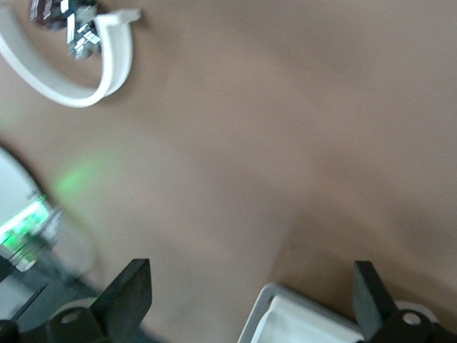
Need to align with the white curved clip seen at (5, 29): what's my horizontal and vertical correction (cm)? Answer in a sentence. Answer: To center the white curved clip seen at (5, 29) on the tool axis, the gripper moves 25.8 centimetres to the left and 16.5 centimetres up.
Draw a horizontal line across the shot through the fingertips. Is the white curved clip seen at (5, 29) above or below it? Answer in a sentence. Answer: In the shot, the white curved clip seen at (5, 29) is above the fingertips.
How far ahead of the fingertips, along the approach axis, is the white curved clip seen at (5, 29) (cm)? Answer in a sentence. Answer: In the gripper's forward direction, the gap from the tips to the white curved clip seen at (5, 29) measures 19.2 centimetres.
